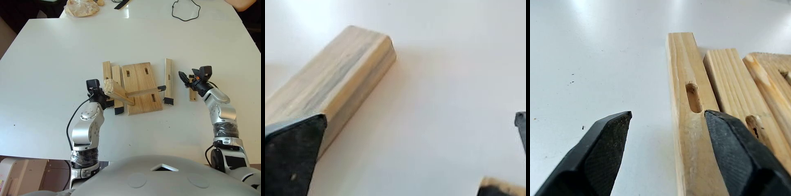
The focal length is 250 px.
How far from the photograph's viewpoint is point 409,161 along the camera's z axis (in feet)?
0.387

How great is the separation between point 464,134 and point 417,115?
0.028 metres

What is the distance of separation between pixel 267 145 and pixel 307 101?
7.0cm

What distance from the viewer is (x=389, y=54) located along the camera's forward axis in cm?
16.9

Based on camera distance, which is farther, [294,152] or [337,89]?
[337,89]

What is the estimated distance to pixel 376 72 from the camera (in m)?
0.162

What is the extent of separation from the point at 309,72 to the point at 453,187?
0.105 meters

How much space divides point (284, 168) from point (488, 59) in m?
0.126

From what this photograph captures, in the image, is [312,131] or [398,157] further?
[398,157]

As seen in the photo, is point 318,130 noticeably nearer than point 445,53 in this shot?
Yes

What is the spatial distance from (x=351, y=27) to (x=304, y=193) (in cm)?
12.7

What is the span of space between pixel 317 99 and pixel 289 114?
15 millimetres

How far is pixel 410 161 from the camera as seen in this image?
11.8cm

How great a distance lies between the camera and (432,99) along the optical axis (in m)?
0.141

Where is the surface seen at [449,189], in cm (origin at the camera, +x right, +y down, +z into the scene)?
(2.2, 3.8, 10.3)

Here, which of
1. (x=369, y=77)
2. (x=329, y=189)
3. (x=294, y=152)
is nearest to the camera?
(x=294, y=152)

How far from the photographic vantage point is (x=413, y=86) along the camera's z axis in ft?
0.501

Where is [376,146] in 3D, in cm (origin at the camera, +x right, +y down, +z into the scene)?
(-0.9, 2.4, 12.9)

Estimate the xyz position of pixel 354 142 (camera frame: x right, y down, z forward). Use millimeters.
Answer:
(-21, 23, 135)

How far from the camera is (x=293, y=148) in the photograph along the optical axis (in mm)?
82

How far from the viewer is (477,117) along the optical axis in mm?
124

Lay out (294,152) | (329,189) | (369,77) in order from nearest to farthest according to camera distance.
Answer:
(294,152) → (329,189) → (369,77)

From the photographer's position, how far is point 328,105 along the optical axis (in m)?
0.135
